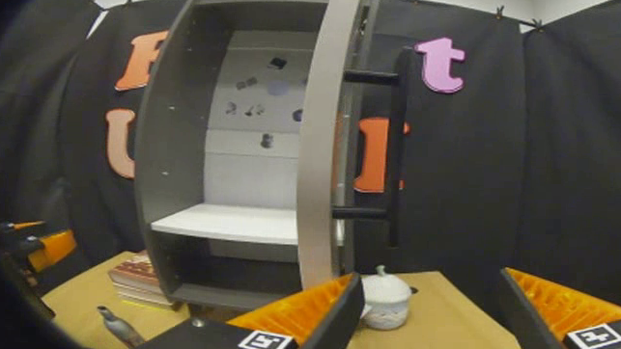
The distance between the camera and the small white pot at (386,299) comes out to 59 cm.
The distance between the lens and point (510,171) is 95 cm.
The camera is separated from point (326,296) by 13 cm.
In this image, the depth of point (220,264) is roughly 82 cm.
